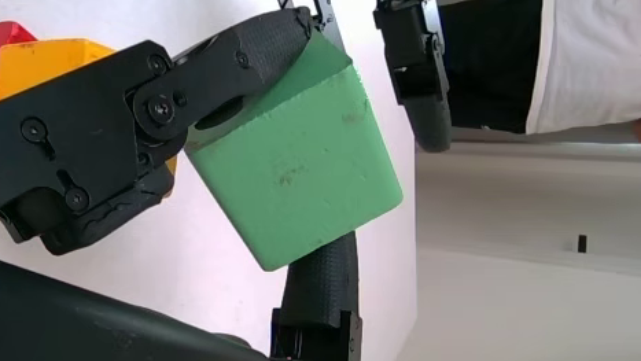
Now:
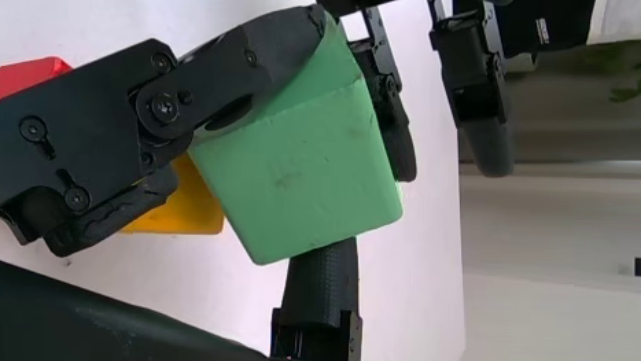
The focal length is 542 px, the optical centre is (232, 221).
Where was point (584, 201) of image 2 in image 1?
[533, 180]
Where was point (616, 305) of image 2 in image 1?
[558, 279]
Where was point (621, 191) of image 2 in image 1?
[568, 172]
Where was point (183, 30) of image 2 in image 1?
[143, 0]
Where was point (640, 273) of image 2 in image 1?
[582, 250]
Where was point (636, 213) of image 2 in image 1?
[580, 193]
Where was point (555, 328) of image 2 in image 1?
[501, 301]
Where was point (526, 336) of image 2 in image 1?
[474, 308]
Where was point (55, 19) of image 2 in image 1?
out of view
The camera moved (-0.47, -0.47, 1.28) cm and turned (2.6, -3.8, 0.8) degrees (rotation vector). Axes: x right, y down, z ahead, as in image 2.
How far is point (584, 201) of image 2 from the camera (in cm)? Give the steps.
Match in image 1: (533, 180)
Lens distortion: small
Corrected for the turn = (533, 180) rotated by (-2.6, 3.8, -0.8) degrees = (581, 199)
Parallax in x = 581 - 584 = -3 px, too small to triangulate
Depth ≈ 201.4 cm
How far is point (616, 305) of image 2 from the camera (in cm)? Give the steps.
Match in image 1: (558, 279)
Lens distortion: small
Corrected for the turn = (558, 279) rotated by (-2.6, 3.8, -0.8) degrees = (612, 302)
Parallax in x = 612 - 616 = -4 px, too small to triangulate
Depth ≈ 133.6 cm
